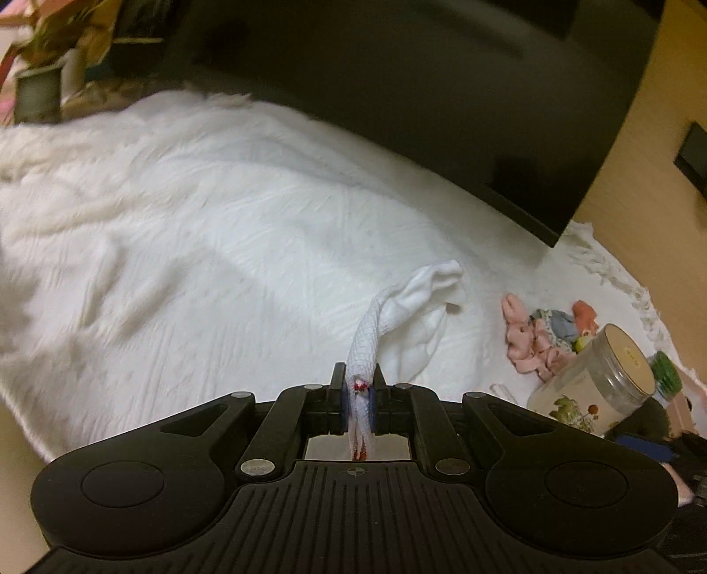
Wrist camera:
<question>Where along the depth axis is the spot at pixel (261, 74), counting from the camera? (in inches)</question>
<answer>14.3</answer>
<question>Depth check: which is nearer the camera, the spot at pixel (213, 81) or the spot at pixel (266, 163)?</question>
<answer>spot at pixel (266, 163)</answer>
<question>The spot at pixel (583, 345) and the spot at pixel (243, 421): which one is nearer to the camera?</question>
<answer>spot at pixel (243, 421)</answer>
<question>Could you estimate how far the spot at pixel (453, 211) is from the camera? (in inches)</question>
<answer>14.7</answer>
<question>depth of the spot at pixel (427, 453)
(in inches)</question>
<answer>2.6</answer>
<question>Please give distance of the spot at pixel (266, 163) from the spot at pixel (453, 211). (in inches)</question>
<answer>8.8</answer>
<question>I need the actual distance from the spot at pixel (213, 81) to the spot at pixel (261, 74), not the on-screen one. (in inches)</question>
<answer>4.0</answer>
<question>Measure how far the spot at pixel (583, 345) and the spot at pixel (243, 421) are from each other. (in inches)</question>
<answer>14.7</answer>
